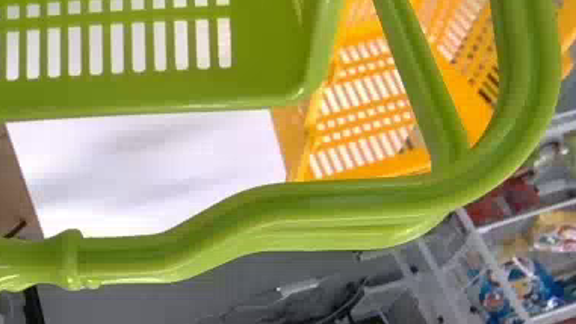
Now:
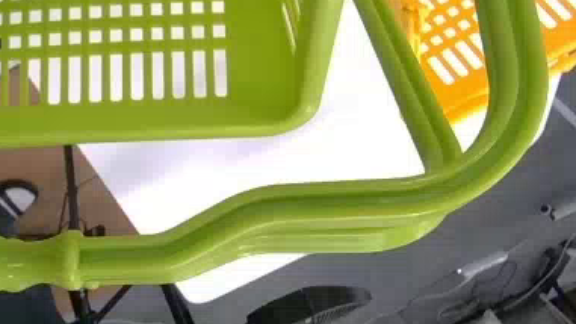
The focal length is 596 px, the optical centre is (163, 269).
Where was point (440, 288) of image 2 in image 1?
[259, 301]
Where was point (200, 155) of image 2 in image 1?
[110, 170]
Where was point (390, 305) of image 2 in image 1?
[216, 308]
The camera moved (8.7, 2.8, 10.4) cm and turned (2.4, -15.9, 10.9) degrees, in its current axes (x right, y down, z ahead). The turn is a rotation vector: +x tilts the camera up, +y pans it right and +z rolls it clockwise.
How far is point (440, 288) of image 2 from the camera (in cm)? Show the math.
Match in image 1: (259, 301)
Lens distortion: small
With the camera's turn undone = (259, 301) rotated by (-2.4, 15.9, -10.9) degrees = (449, 293)
Disparity in x = 449 - 440 = 9 px, too small to triangulate
Depth ≈ 310.2 cm
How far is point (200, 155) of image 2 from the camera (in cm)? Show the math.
Match in image 1: (110, 170)
Lens distortion: small
With the camera's turn undone = (110, 170) rotated by (-2.4, 15.9, -10.9) degrees = (260, 191)
Disparity in x = 260 - 200 = 60 px
Pixels from centre = 260 - 163 = 97 px
Depth = (focal length * move right - pixels from centre * move ahead) / disparity = (596 * 8.7 - 97 * 10.4) / 60 = (5185.2 - 1008.8) / 60 = 4176.4 / 60 = 69.6 cm
